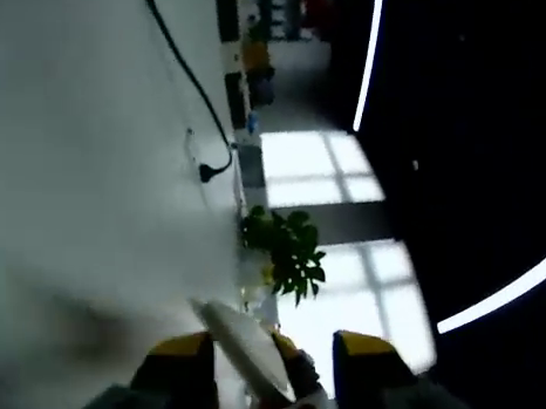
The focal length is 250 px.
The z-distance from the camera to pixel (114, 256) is 0.14 meters.
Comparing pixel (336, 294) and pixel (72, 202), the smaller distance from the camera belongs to pixel (72, 202).
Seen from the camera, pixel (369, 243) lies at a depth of 2.97 meters.
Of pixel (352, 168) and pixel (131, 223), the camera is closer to pixel (131, 223).
